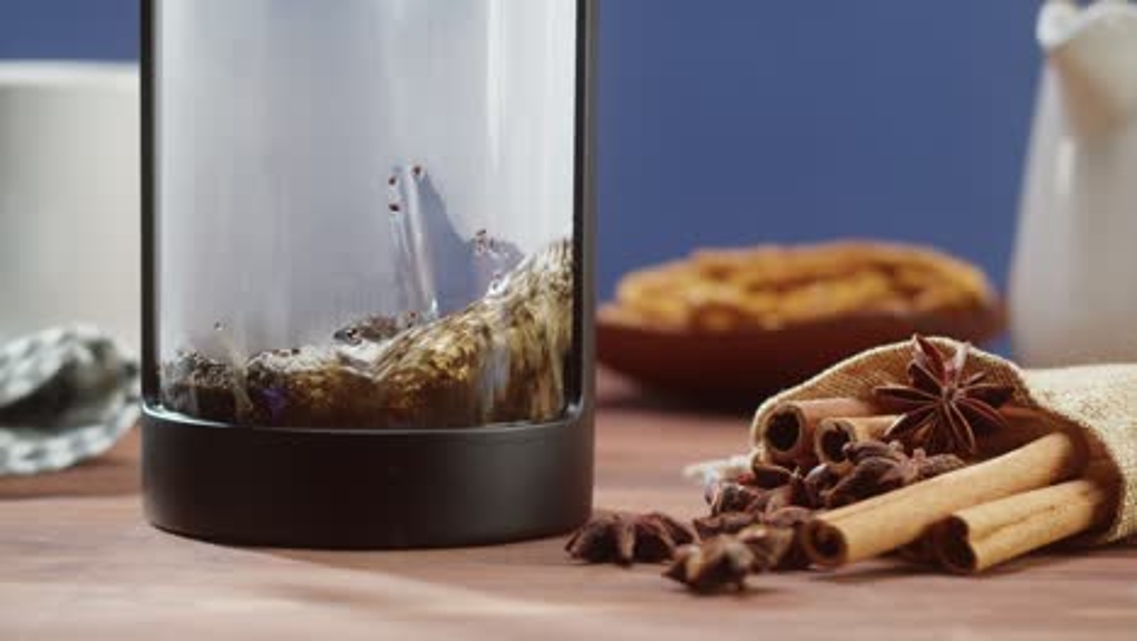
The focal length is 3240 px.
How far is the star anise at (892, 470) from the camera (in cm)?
70.4
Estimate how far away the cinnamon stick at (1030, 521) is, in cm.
69.3
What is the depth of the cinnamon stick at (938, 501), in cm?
68.7
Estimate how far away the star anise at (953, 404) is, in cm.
73.4
